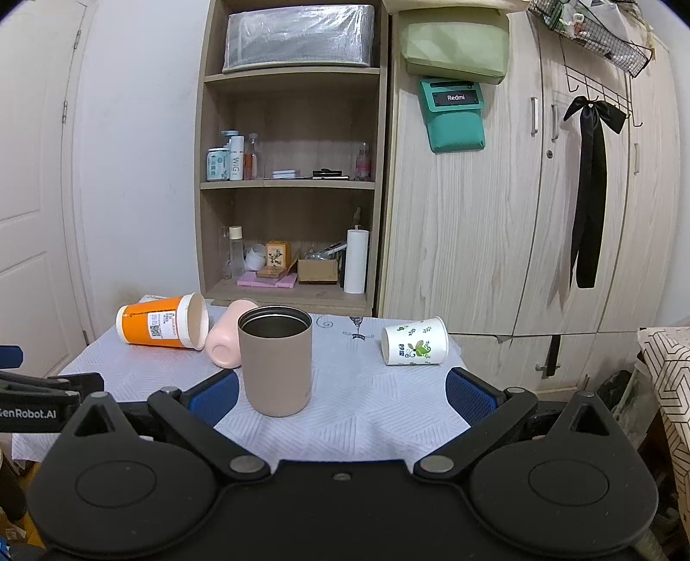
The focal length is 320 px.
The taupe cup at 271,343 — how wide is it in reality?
70 millimetres
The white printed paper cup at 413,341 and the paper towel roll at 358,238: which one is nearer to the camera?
the white printed paper cup
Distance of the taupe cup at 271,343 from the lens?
289 millimetres
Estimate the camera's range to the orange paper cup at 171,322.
398 millimetres
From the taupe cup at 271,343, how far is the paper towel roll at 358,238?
626 millimetres
